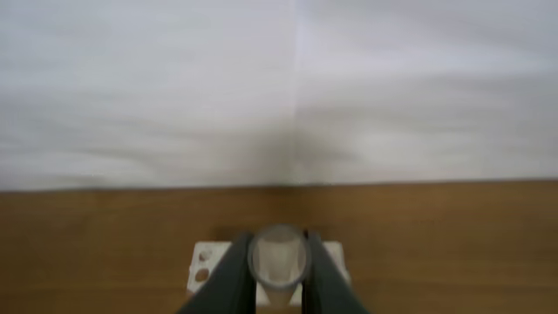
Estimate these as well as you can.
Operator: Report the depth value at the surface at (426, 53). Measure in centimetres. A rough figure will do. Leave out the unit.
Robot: 31
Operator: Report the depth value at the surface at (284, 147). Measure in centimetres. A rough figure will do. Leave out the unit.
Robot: 43
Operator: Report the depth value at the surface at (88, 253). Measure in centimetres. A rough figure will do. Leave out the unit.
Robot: 44
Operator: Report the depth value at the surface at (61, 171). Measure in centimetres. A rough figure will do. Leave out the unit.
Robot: 49
